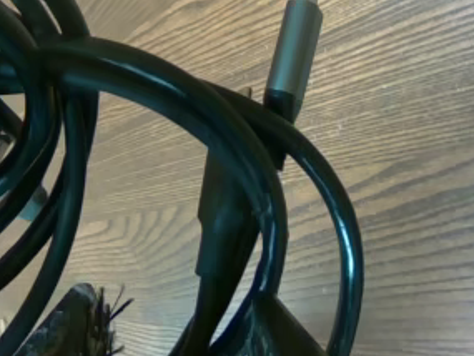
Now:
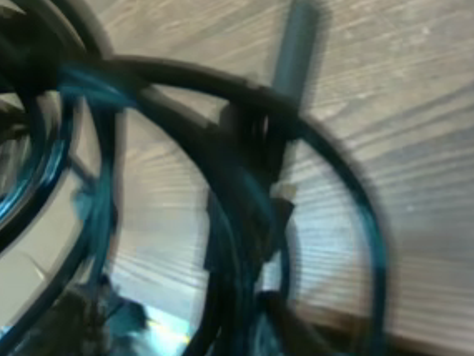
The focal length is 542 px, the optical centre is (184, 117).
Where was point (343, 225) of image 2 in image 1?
hidden
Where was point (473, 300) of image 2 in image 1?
out of view
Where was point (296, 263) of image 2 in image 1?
hidden
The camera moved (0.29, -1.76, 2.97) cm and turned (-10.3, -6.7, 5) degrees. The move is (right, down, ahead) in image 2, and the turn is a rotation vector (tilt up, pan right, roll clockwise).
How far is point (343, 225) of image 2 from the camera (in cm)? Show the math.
Match in image 1: hidden, so can't triangulate
Estimated depth ≈ 42.5 cm
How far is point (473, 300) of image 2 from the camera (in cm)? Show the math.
Match in image 1: out of view, so can't triangulate
Estimated depth ≈ 35.2 cm
